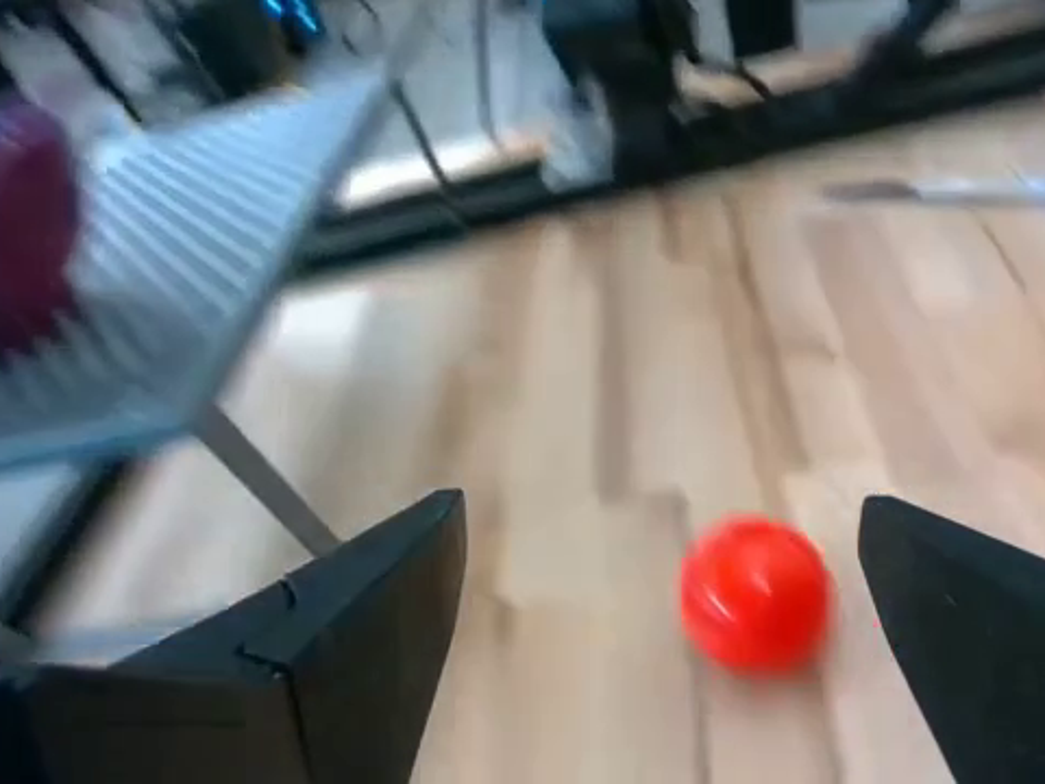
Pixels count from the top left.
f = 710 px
Prompt: Could you tell me the width of the red ball at (756,580)? No need to be exact. Spell it out.
Response: five centimetres

